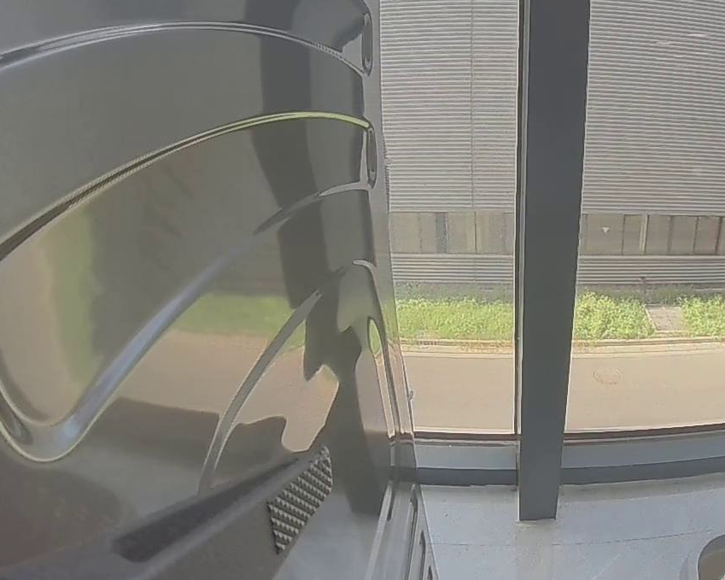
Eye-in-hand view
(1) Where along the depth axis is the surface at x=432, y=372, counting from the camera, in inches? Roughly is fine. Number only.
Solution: 31
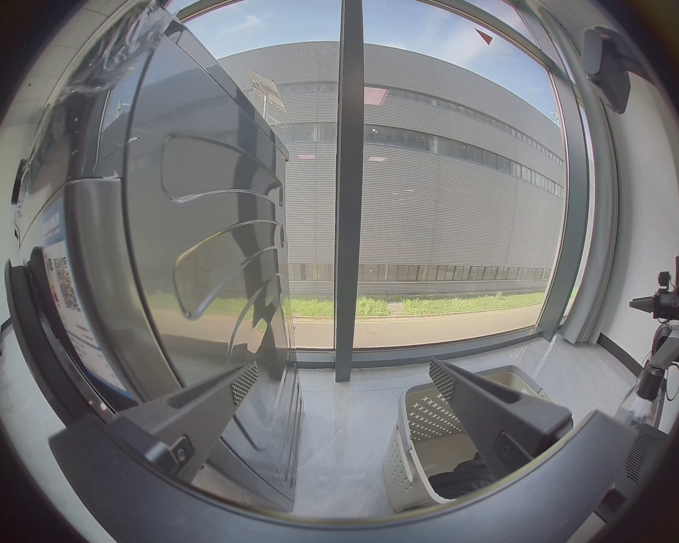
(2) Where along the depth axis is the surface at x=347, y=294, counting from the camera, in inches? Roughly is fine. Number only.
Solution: 24
